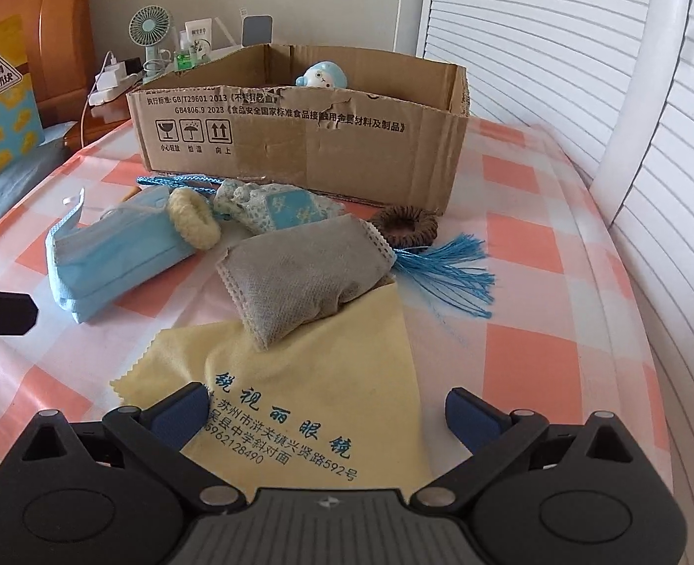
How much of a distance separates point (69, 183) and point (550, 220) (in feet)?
1.40

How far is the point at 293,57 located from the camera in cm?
39.7

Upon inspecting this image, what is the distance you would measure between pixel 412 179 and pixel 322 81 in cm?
19.4

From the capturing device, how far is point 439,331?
177mm

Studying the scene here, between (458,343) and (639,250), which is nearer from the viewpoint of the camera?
(458,343)

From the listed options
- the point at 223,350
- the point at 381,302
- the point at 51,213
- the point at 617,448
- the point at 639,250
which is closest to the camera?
the point at 617,448

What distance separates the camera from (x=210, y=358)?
0.15 meters

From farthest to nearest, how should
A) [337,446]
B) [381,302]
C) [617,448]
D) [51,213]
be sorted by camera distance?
[51,213]
[381,302]
[337,446]
[617,448]

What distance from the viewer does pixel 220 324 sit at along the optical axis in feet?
0.56

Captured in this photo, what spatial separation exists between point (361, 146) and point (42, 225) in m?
0.26

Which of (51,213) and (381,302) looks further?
(51,213)

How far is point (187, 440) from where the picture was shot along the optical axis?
0.380ft

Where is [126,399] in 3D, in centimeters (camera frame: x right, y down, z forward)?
(-9.7, 5.0, 13.5)

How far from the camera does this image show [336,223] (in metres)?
0.20

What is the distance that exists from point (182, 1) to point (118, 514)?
1066mm

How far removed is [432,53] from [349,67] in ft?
1.79

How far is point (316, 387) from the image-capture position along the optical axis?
149 millimetres

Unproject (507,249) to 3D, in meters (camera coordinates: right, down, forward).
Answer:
(0.106, -0.023, 0.227)

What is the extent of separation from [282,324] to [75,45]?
0.88m

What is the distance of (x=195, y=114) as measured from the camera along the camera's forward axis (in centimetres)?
22.5

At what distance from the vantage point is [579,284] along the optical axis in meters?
0.21

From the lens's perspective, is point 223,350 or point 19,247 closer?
point 223,350

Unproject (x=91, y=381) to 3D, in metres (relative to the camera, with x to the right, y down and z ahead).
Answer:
(-0.121, 0.046, 0.140)
